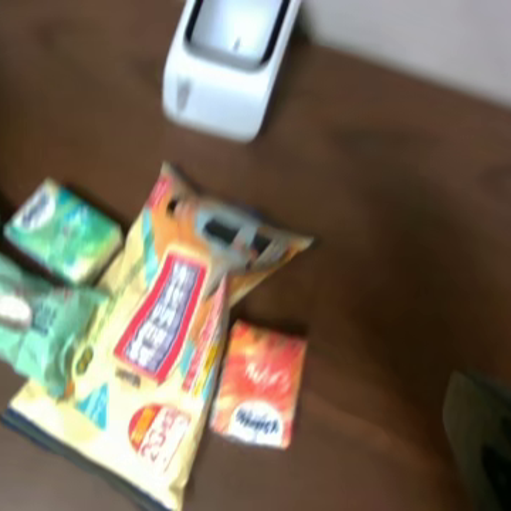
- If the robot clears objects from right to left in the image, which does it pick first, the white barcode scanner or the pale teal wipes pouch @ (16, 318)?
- The white barcode scanner.
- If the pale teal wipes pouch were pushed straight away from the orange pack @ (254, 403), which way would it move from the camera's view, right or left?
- Left.
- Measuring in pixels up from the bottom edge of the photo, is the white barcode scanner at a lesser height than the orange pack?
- No.
